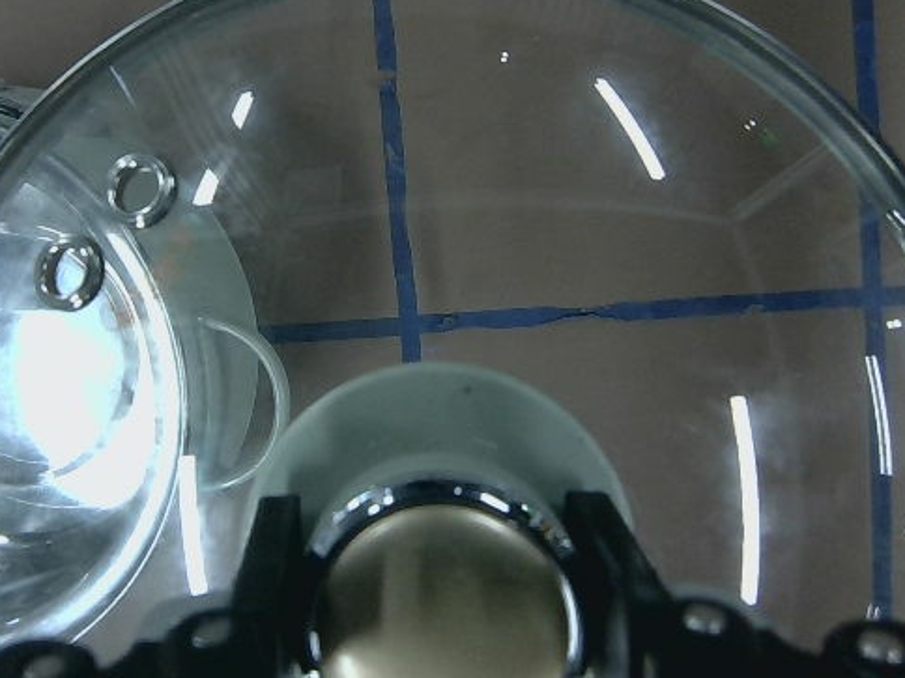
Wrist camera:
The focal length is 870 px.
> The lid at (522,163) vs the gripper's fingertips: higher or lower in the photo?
Higher.
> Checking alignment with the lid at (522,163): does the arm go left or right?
Right.
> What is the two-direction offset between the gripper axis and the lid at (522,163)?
Right: 6.7 cm, up: 6.0 cm.
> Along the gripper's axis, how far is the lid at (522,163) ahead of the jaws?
29.2 cm.
